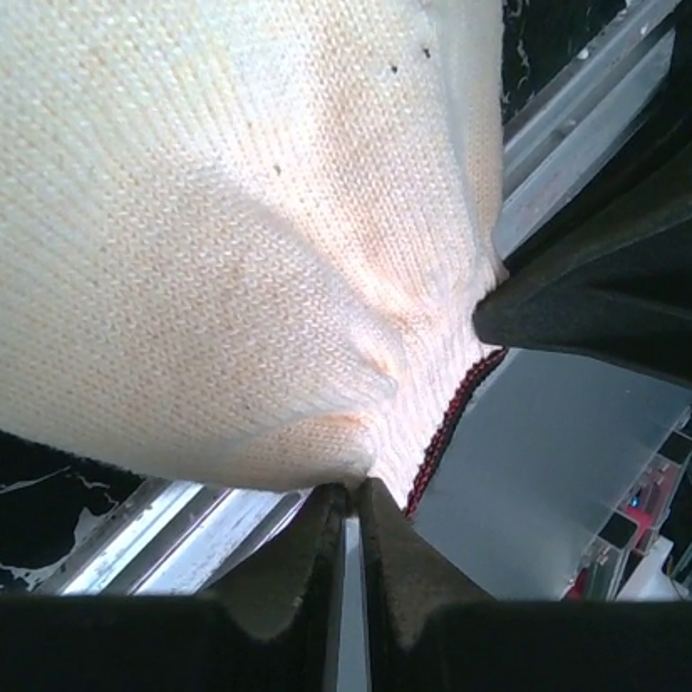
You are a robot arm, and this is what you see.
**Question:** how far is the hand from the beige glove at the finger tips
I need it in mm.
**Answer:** 71 mm.

